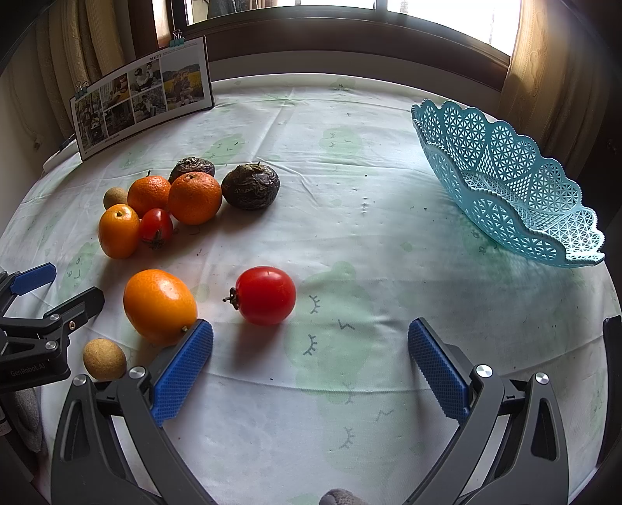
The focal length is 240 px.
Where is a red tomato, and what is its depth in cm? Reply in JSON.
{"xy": [265, 295], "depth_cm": 10.1}
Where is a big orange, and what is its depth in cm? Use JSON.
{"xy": [159, 305], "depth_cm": 8.8}
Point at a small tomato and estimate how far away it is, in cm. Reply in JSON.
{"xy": [156, 227], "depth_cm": 13.3}
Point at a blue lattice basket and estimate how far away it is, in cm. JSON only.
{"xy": [505, 183], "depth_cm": 19.1}
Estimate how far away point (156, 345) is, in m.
0.107
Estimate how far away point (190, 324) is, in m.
0.096
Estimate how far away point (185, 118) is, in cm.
30.2
